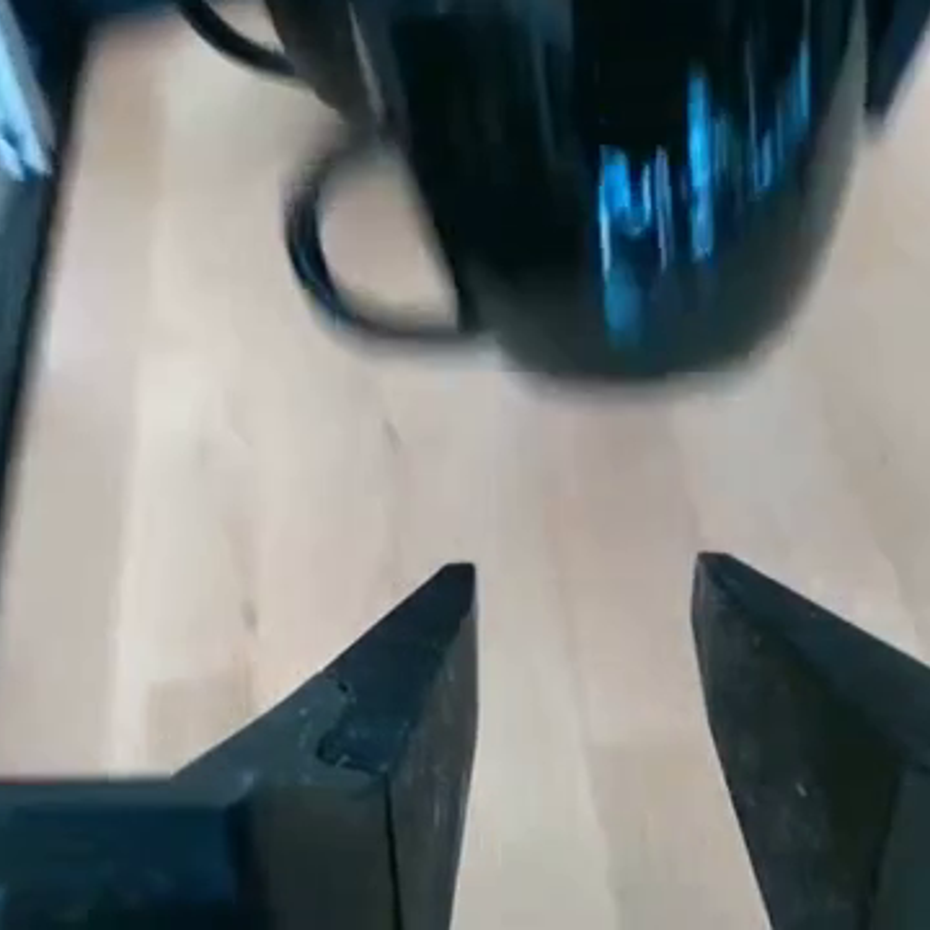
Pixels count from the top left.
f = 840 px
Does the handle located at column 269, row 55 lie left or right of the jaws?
Left
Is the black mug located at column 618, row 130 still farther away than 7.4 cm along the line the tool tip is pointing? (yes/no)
No
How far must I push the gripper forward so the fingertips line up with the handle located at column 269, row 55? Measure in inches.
10.9 in
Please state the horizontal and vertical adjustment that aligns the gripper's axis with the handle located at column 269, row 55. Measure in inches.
Left by 4.1 in and up by 3.6 in
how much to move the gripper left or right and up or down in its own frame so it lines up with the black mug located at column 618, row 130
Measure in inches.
Right by 0.4 in and up by 2.3 in
